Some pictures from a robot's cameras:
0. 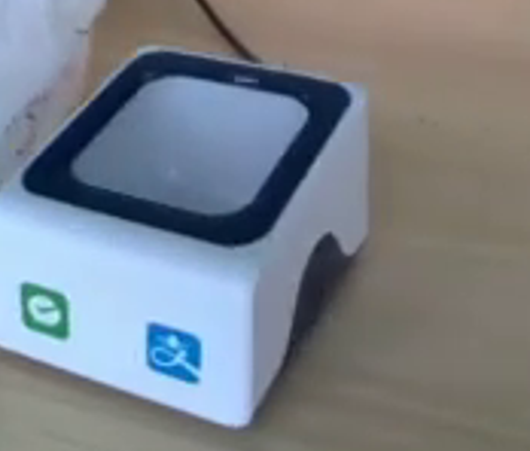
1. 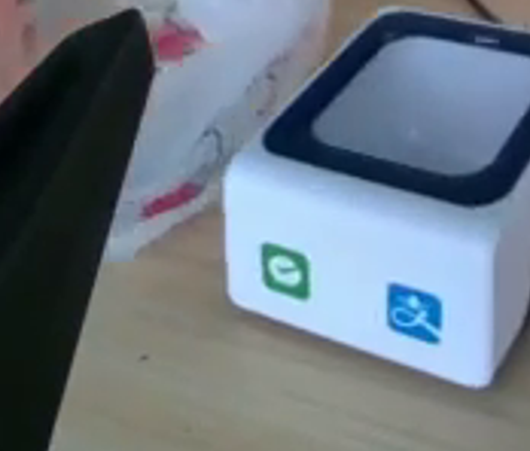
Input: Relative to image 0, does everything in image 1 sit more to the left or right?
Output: right
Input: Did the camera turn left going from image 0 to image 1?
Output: yes
